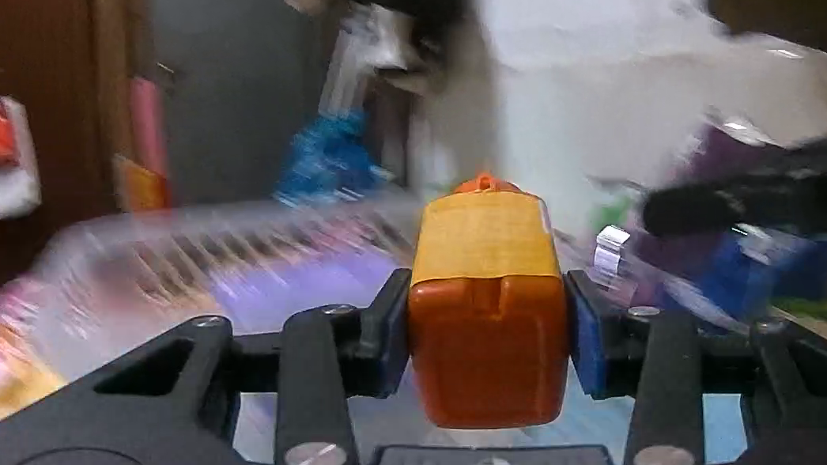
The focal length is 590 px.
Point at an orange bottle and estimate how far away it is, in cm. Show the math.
Position in the image: (485, 316)
Edge pixels: (407, 306), (568, 297)
Size in the image = √((568 − 407)² + (306 − 297)²) = 161 px
Physical size ≈ 3.4 cm
Distance from the camera = focal length × physical size / size in the image = 590 × 3.4 / 161 = 12.5 cm
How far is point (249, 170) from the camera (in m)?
2.557
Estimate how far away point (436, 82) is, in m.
1.641
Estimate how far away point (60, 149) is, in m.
1.829
